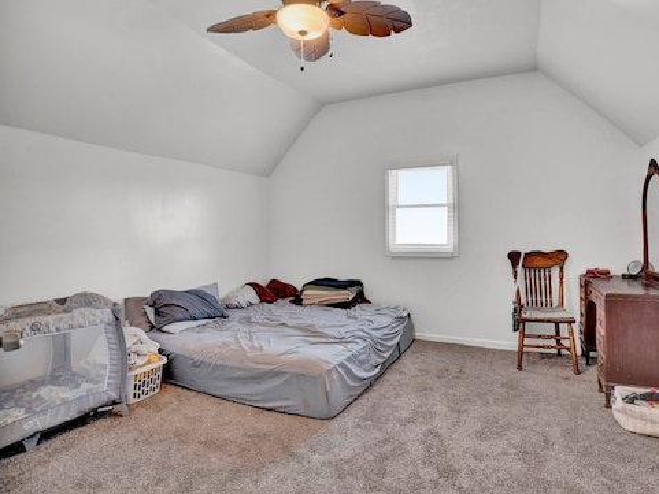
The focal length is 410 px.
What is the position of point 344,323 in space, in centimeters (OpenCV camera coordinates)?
(14, 71, 382)

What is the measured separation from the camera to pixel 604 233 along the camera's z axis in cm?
377

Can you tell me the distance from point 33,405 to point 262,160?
11.6ft

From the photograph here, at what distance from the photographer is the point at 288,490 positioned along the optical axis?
6.36 ft

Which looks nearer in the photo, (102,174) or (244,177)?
(102,174)

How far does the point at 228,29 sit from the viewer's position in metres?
2.34

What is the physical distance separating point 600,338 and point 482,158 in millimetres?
2123

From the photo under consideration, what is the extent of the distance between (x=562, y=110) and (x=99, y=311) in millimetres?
4303

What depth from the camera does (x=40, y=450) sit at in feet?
7.66

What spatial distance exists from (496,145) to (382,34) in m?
2.37

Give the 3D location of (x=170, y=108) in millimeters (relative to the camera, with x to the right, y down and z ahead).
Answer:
(-1407, -1229, 3717)

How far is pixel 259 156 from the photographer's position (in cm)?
513

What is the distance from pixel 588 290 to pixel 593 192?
0.96 meters

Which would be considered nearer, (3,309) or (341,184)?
(3,309)

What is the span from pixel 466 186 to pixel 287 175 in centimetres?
231

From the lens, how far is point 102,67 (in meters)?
3.03

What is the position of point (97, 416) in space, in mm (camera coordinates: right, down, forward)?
(-1498, 1102, 2726)

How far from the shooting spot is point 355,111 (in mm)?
4942

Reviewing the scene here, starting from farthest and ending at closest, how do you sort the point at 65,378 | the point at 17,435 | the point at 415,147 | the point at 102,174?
the point at 415,147, the point at 102,174, the point at 65,378, the point at 17,435

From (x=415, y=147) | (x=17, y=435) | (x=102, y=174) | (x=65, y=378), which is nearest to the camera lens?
(x=17, y=435)

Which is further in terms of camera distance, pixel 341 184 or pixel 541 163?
pixel 341 184

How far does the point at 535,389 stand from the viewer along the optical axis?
123 inches

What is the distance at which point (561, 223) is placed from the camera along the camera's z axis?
396cm
